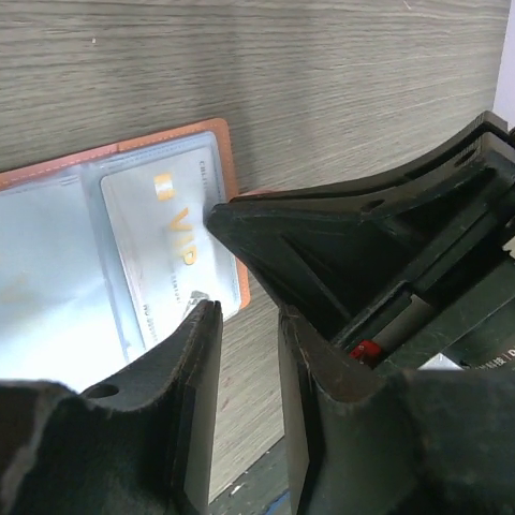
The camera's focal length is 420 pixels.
[request] What lateral correction lines the TCP up with the card holder at (x=57, y=267)? Answer in a sentence.
[reply] I need to move sideways to line up with the card holder at (x=57, y=267), and the move is 2.8 inches left.
[request] What distance is the card holder at (x=57, y=267) from the camera at? Answer in a sentence.
[reply] The z-distance from the camera to the card holder at (x=57, y=267) is 6.2 inches.
